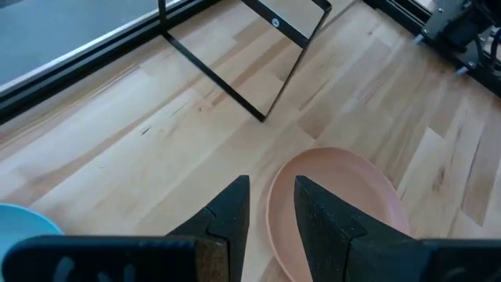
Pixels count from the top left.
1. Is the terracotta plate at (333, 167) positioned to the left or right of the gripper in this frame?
right
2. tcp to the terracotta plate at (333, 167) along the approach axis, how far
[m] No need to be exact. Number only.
0.22
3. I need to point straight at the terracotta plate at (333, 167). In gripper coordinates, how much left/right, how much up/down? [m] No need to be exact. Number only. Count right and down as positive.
0.10, 0.10
